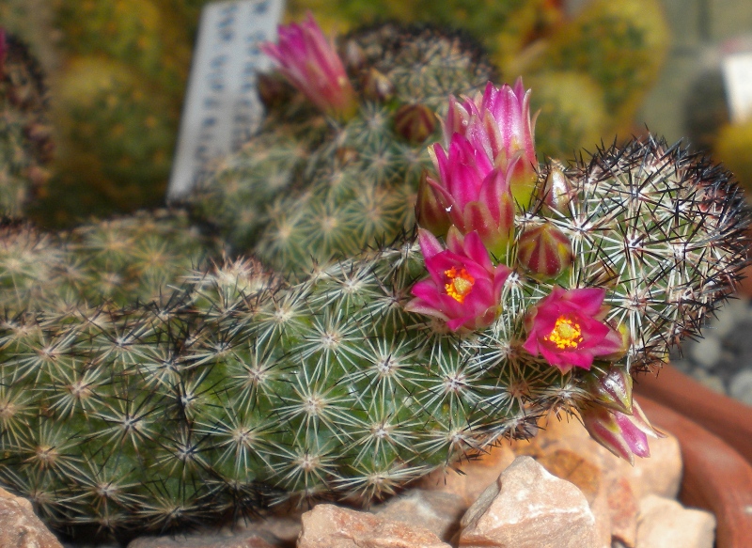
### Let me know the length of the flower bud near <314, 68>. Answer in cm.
It measures roughly 2.5 centimeters.

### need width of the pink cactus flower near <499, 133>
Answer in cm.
1.5 centimeters

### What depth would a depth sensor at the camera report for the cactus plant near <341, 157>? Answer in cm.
Depth: 22.4 centimeters.

